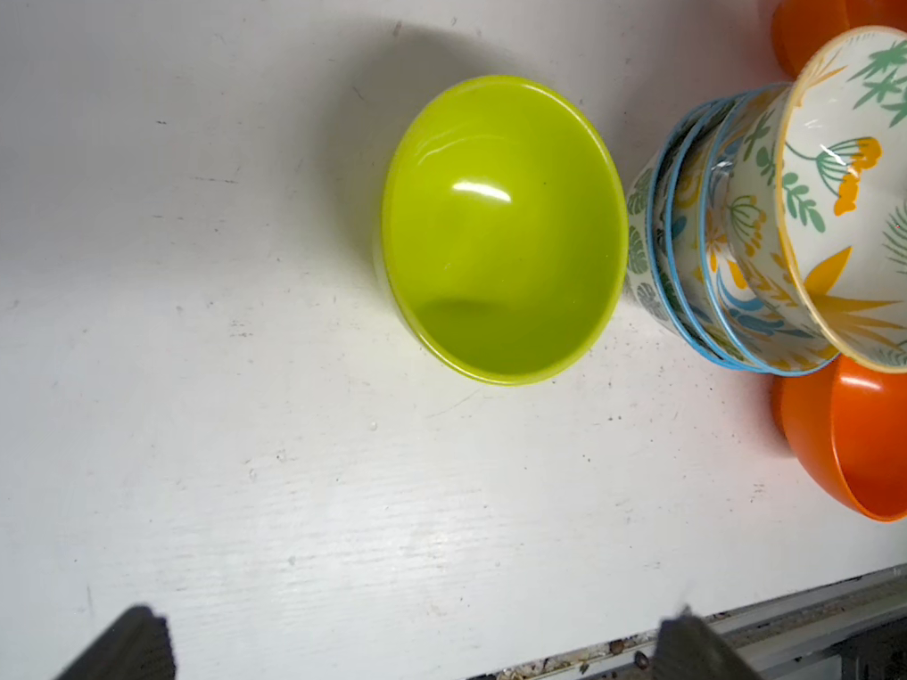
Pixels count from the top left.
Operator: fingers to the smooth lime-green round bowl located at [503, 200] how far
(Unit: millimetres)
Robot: It's 202 mm.
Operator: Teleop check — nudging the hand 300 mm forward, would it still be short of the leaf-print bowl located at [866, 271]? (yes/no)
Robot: no
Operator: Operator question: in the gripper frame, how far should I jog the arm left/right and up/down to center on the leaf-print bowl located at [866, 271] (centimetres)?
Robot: Move 19.8 cm right and 2.2 cm down.
